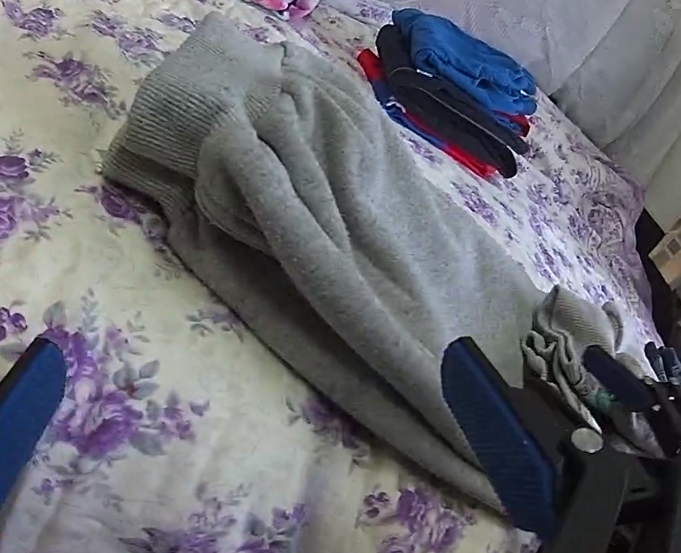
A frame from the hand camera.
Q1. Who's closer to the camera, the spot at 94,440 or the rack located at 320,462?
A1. not in the image

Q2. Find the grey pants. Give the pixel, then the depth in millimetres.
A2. 334,201, 171 millimetres

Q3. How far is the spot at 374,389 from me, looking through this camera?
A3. 175 millimetres

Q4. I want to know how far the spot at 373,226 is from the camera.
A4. 179 millimetres

